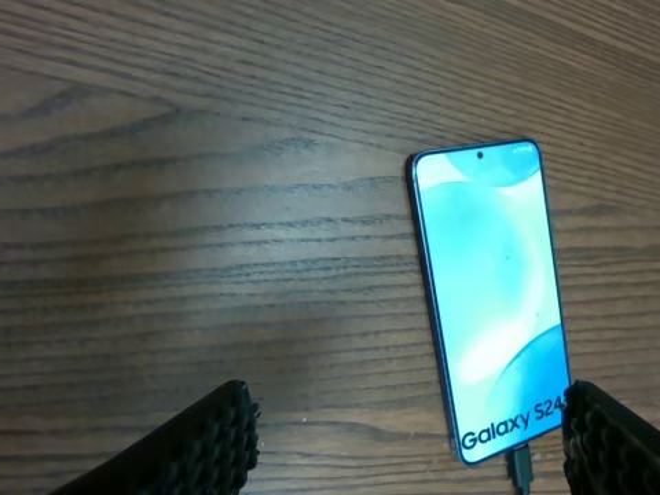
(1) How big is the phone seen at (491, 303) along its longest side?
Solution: Maybe 0.159 meters.
